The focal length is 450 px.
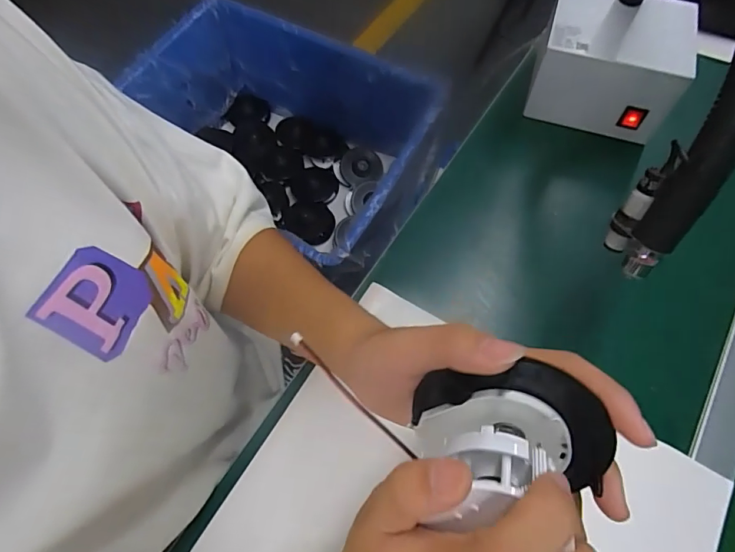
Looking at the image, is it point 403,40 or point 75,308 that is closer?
point 75,308

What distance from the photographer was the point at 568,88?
51.7 centimetres

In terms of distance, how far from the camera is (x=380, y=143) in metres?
1.009

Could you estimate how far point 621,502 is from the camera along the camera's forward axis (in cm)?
20.8

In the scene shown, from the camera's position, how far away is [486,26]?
161.2cm

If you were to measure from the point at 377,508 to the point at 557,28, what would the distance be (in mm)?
516

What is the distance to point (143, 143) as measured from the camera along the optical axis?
0.294 m

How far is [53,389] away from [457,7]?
186.9 cm

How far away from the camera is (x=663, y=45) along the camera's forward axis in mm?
484

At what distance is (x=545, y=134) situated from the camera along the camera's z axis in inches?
22.99

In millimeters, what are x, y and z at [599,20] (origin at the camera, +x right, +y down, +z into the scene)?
(265, -290, 499)

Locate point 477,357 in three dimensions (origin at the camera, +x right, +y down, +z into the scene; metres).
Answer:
(0.048, 0.035, 0.190)

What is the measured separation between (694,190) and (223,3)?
93.5cm

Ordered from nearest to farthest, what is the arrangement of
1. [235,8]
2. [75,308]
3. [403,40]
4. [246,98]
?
[75,308] → [235,8] → [246,98] → [403,40]

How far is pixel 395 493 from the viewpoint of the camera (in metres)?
0.182

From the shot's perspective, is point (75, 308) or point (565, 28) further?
point (565, 28)

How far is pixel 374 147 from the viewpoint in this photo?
102.2cm

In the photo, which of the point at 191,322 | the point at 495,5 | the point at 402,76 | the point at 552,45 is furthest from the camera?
the point at 495,5

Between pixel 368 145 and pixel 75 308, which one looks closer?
pixel 75 308

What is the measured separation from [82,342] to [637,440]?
10.40 inches

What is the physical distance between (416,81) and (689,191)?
61.7cm

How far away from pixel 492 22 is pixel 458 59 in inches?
7.08

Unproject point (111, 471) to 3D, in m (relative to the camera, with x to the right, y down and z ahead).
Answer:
(-0.137, 0.105, 0.249)
